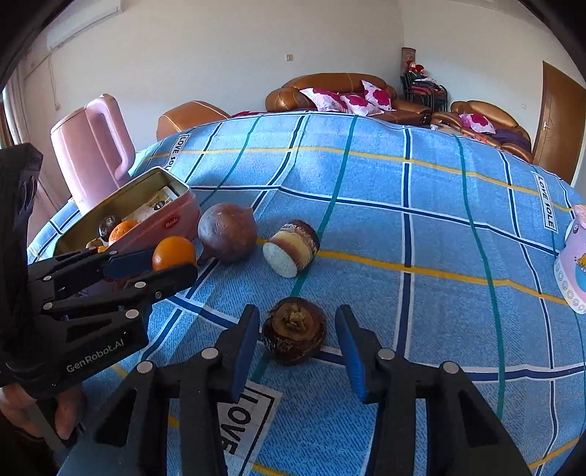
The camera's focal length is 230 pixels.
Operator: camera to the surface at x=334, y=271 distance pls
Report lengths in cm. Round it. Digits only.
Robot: 16
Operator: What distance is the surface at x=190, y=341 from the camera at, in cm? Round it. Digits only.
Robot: 13
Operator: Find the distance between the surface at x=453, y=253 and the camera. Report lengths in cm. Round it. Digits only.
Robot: 16
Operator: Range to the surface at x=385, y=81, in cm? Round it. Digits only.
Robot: 261
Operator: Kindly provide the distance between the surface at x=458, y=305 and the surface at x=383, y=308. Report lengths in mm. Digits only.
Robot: 59
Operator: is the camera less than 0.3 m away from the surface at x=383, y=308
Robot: Yes
